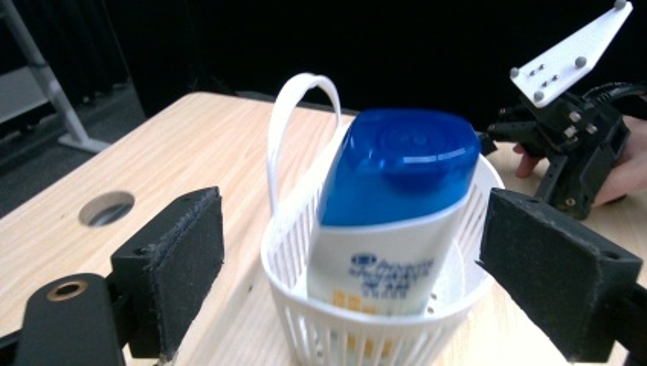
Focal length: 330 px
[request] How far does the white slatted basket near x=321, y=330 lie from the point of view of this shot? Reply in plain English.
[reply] The camera is 14.7 centimeters from the white slatted basket near x=321, y=330.
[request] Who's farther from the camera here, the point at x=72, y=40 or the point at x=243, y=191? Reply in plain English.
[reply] That's the point at x=72, y=40.
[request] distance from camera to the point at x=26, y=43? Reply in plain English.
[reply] About 131.7 centimeters from the camera.
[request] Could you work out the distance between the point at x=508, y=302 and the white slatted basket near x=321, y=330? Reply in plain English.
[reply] Best guess: 17.2 centimeters.
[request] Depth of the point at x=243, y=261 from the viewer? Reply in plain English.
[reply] The camera is 27.3 centimeters from the point at x=243, y=261.
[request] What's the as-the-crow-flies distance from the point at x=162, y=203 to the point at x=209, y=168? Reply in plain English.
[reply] About 6.5 centimeters.
